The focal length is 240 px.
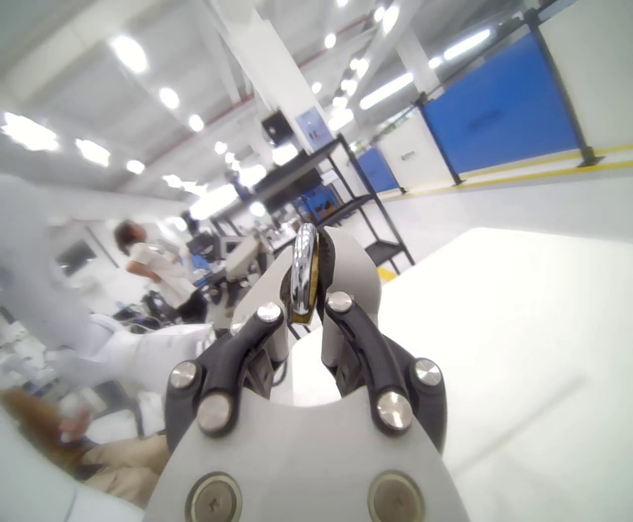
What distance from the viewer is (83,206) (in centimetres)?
378.8

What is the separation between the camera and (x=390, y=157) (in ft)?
12.78

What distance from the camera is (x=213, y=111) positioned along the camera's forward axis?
4089mm

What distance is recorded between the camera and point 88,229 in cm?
425.3

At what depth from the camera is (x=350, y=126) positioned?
547.4 centimetres

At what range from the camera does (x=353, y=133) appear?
5.53 metres

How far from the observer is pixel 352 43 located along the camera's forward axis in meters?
4.01

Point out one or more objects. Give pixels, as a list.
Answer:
- small padlock [301,276]

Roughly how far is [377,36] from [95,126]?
4.68 m

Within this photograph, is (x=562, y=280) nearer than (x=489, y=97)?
Yes

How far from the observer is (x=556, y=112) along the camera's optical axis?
160.3cm

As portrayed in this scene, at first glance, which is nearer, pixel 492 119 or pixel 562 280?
pixel 562 280

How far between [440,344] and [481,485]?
0.625 feet

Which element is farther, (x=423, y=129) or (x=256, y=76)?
(x=423, y=129)

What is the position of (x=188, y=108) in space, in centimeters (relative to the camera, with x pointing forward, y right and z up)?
(369.9, -198.1, 228.8)

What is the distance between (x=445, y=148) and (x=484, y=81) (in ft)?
2.95

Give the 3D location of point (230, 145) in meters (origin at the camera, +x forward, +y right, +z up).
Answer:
(5.090, -1.770, 2.299)

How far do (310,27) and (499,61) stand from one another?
9.354ft
